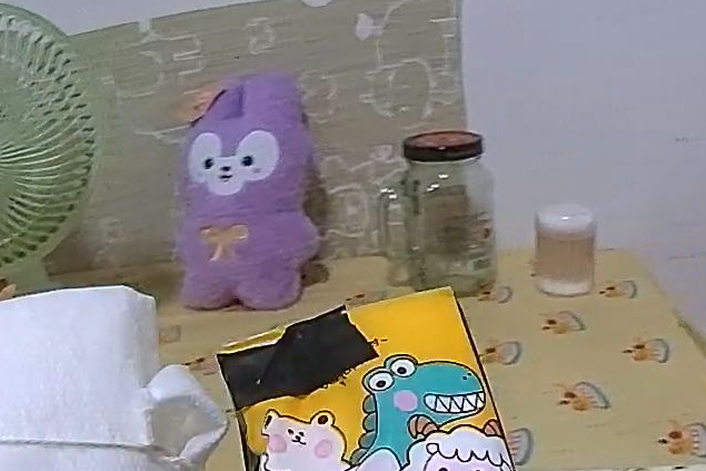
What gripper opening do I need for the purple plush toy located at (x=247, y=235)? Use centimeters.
11.7
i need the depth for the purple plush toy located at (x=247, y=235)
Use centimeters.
60.5
